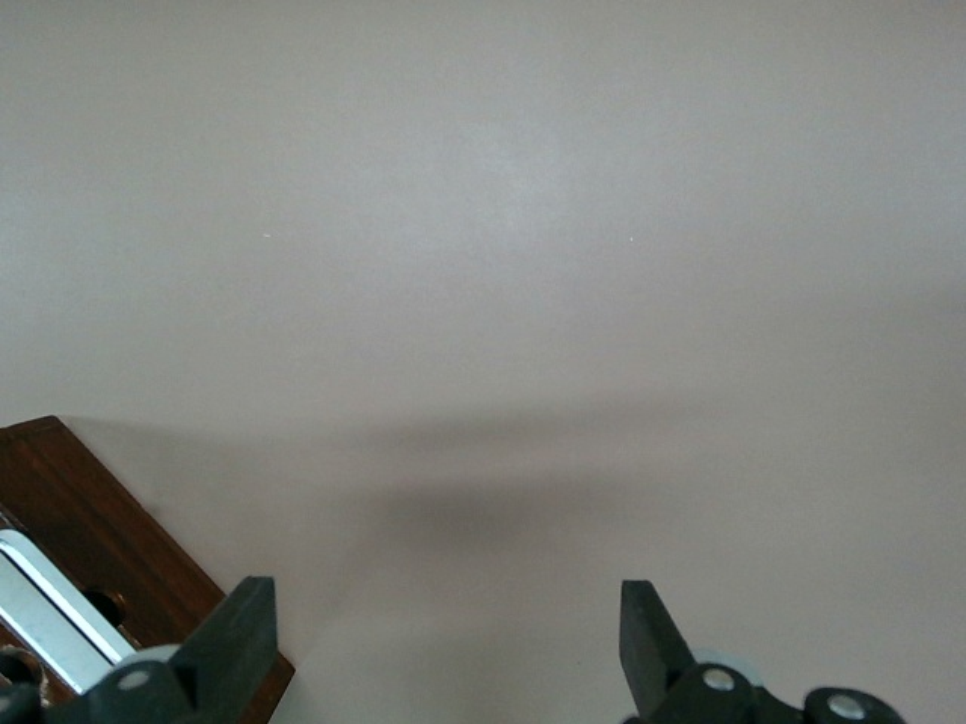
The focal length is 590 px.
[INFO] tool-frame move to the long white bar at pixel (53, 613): 11.9 in to the left, then 6.5 in down, then 9.3 in forward
